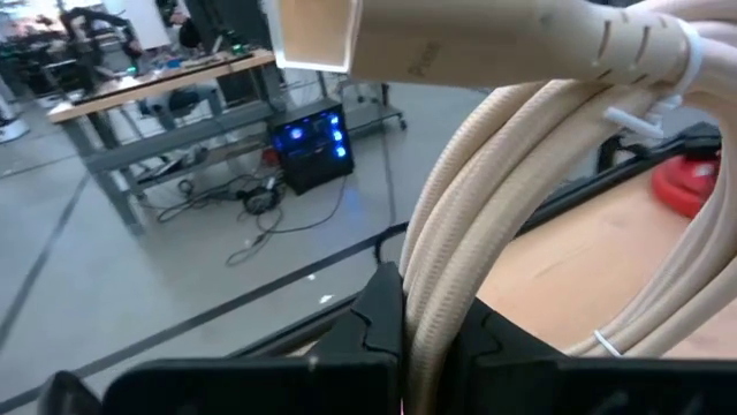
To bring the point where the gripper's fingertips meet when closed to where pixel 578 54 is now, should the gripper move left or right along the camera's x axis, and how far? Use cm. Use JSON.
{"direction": "right", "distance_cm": 1.9}

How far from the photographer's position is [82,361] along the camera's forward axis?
1.57 m

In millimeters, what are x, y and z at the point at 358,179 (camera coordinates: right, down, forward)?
(-85, -212, 2482)

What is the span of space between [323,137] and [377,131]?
0.82m

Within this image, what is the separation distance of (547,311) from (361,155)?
2.48 meters

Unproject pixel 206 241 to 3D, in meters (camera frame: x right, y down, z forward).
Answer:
(-0.965, 0.177, 2.177)

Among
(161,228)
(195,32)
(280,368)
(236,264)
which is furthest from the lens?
(195,32)

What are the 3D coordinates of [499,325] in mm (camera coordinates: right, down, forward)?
(23, 21, 68)

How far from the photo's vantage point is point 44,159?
366.4 centimetres

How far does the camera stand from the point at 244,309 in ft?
5.45

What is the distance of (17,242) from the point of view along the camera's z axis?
2.56 meters

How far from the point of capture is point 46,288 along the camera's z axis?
2.06 meters

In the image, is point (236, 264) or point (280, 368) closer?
point (280, 368)

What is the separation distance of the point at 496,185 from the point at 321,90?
3.03 m

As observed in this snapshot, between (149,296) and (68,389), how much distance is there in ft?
5.67

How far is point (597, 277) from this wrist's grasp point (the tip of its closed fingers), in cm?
37.6

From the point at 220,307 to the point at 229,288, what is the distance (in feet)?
0.36

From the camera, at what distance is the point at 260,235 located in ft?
6.96

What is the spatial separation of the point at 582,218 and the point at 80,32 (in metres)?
2.94

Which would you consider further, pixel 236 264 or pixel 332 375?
pixel 236 264

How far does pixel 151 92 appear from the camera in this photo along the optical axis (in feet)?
6.61

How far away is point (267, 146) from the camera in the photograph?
2586mm

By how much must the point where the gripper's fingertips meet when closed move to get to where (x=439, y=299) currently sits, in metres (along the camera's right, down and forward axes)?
(0.001, -0.004, -0.046)

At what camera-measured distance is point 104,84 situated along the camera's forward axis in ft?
7.26

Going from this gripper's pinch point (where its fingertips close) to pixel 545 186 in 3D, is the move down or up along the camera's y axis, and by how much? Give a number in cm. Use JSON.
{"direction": "up", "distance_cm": 2.3}

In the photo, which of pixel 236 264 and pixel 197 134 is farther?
pixel 197 134

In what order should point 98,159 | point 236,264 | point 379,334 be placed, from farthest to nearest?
1. point 98,159
2. point 236,264
3. point 379,334
